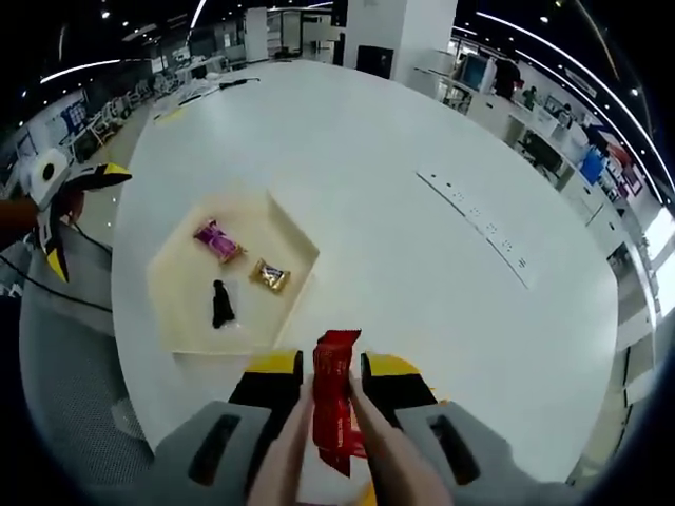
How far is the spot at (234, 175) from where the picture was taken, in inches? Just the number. 13.9
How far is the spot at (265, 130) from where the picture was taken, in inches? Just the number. 17.8
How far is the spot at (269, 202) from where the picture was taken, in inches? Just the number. 11.0
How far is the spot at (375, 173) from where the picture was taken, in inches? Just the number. 14.5
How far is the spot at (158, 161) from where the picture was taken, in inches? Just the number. 15.5
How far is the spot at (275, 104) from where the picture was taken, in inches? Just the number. 22.0
